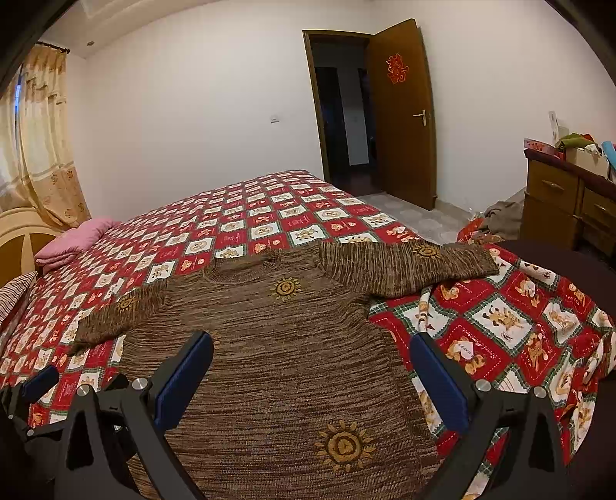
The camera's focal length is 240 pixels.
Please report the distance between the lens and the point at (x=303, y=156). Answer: 2.30 m.
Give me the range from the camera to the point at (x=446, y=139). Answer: 1.70 m.
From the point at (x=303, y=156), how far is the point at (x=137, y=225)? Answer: 1.79 m.
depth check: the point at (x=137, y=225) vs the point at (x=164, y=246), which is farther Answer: The point at (x=137, y=225).
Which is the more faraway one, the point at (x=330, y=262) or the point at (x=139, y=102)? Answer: The point at (x=139, y=102).
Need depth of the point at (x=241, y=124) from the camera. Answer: 1.94 m.
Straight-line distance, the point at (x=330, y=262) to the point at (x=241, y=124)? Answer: 2.15 m.
